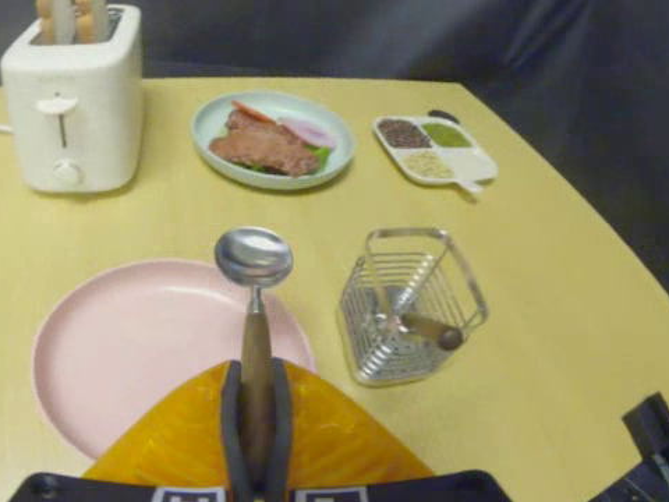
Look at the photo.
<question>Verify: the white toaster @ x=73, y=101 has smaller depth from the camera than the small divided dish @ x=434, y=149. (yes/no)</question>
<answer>yes</answer>
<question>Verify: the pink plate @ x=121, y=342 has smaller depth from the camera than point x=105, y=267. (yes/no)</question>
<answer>yes</answer>
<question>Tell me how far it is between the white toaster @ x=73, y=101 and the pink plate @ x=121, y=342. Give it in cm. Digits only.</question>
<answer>24.0</answer>
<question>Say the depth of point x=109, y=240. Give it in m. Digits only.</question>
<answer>0.395</answer>
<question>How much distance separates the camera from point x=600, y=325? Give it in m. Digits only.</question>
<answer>0.464</answer>
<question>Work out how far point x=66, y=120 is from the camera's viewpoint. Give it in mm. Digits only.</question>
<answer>343</answer>
